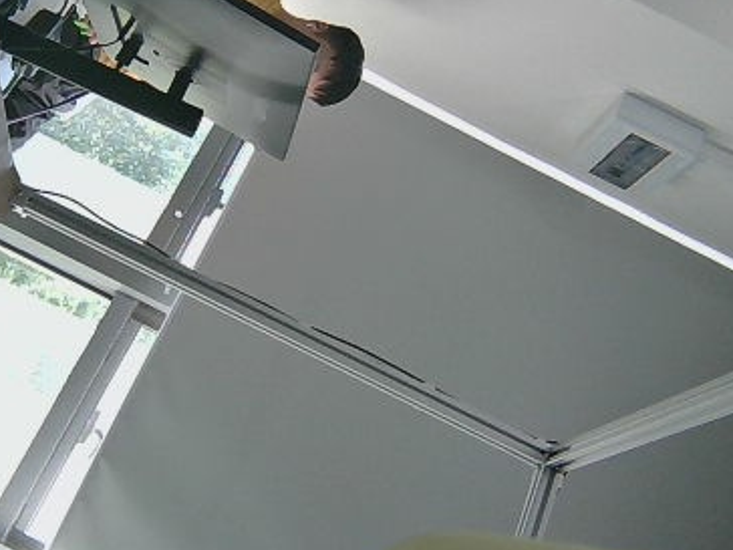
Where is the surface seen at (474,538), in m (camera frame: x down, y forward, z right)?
(0.075, 0.272, 0.030)

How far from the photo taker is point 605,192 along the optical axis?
2906 mm

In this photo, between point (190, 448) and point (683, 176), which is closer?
point (190, 448)

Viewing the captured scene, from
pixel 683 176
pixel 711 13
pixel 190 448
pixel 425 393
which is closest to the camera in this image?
pixel 425 393

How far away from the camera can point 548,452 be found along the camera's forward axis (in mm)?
1427

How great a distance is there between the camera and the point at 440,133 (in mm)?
3009

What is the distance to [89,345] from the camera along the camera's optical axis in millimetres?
2640

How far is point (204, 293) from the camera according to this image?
1381mm

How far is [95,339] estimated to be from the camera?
264.5 centimetres

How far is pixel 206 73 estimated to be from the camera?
3.897ft

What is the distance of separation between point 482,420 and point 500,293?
1509 mm

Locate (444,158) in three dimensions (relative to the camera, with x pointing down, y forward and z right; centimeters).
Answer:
(-36.9, 299.1, 24.2)

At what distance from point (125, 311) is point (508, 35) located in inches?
52.02

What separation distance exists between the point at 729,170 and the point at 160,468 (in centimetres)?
172.3

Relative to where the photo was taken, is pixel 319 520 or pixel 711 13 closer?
pixel 711 13

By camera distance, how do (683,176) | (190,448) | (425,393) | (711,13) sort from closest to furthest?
(425,393), (711,13), (190,448), (683,176)

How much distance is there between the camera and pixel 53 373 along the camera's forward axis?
2.622m

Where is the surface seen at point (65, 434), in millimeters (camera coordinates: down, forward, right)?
(445, 2550, -837)

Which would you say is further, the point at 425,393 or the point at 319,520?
the point at 319,520

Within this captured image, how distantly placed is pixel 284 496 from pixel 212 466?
20.9 cm

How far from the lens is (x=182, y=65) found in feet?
3.929

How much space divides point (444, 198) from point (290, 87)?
6.182 feet

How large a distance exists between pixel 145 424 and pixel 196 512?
267mm
